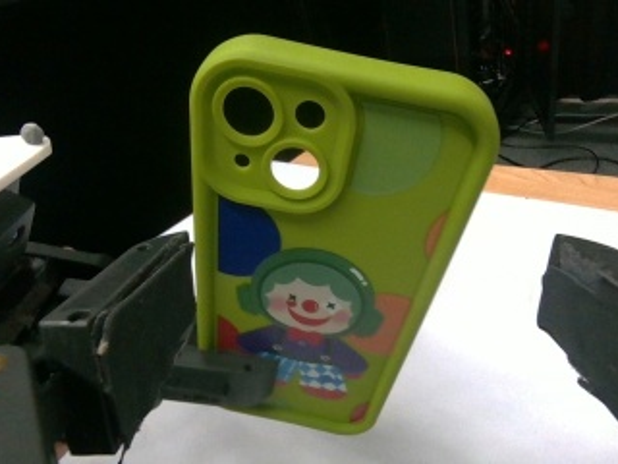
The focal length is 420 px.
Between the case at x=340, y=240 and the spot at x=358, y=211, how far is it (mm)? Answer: approximately 11 mm
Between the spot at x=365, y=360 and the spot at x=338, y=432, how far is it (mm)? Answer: approximately 49 mm
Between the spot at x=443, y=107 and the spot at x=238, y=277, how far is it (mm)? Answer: approximately 79 mm
